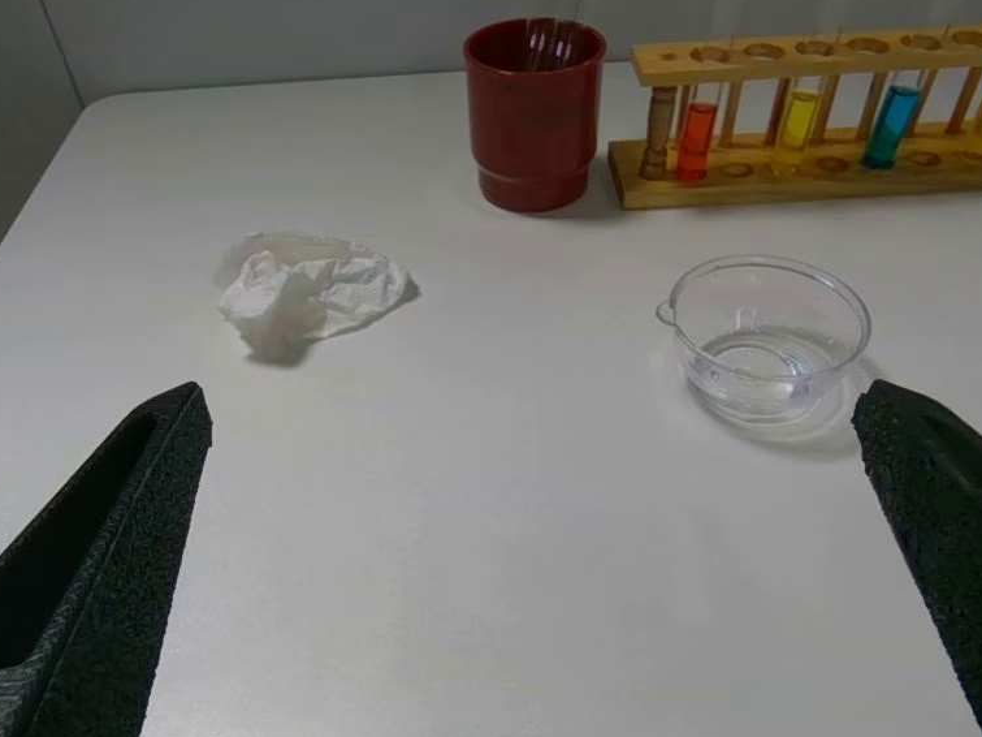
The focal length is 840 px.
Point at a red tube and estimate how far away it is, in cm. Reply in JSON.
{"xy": [696, 138], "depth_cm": 49.1}
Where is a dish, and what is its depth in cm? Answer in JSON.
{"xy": [766, 336], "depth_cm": 41.7}
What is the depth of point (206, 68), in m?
0.667
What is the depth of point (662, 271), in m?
0.459
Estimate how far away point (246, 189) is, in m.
0.542
